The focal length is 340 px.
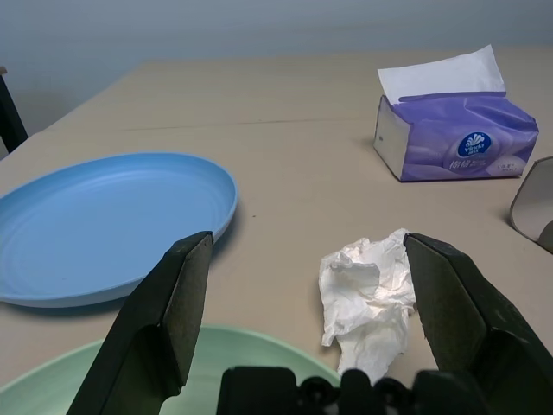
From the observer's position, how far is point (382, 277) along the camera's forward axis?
0.599ft

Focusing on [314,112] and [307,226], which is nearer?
[307,226]

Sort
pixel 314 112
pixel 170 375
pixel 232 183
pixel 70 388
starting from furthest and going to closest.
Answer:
pixel 314 112, pixel 232 183, pixel 70 388, pixel 170 375

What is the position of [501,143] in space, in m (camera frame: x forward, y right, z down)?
(0.290, 0.195, -0.056)

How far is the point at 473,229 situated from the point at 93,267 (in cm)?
26.6

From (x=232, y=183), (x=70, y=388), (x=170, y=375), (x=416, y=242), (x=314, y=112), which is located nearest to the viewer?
(x=170, y=375)

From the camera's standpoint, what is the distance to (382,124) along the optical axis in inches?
13.66

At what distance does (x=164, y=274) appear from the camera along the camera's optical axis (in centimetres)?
9.0

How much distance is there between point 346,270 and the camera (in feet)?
0.585

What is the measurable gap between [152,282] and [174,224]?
0.563 ft

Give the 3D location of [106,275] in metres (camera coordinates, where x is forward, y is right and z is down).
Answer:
(0.212, -0.107, 0.042)

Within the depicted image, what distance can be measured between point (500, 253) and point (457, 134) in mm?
113

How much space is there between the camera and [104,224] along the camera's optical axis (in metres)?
0.259

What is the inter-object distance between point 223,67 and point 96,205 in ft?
2.256

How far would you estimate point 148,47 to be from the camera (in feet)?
3.639

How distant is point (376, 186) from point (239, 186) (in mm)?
125

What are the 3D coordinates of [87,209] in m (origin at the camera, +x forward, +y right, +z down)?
(0.277, -0.155, 0.001)

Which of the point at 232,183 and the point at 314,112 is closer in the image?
the point at 232,183

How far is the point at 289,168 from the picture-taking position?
34.6 centimetres

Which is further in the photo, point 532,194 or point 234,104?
point 234,104

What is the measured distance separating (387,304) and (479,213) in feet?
0.466

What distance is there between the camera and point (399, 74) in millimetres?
323

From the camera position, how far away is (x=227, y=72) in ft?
2.653
